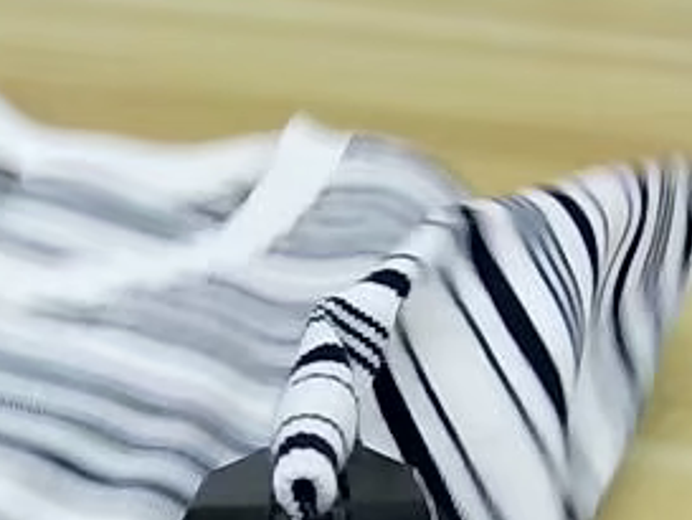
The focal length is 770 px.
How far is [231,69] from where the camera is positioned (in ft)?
0.859

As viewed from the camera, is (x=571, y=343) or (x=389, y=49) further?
(x=389, y=49)

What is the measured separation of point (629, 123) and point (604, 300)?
13.0 centimetres

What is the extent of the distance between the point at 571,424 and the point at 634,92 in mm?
175

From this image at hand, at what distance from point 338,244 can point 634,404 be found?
6.8 cm

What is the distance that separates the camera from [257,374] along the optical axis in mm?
140

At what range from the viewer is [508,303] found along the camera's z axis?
12.4cm

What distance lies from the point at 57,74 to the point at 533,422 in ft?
0.637

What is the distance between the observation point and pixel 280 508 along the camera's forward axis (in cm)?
7.5

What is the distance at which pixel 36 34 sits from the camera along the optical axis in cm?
27.4

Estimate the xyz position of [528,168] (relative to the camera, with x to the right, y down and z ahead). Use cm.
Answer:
(5.0, -2.4, 22.1)

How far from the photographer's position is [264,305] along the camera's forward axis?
154 mm

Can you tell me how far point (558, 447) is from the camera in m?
0.118

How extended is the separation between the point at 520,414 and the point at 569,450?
12mm

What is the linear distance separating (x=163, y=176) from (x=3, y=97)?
0.072 m

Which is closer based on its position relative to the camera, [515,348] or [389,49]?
[515,348]

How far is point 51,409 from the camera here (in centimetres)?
13.4

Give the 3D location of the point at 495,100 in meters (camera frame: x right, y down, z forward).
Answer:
(0.047, -0.048, 0.257)

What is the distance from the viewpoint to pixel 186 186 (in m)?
0.192

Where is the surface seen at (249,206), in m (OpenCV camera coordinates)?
(-0.022, -0.012, 0.180)
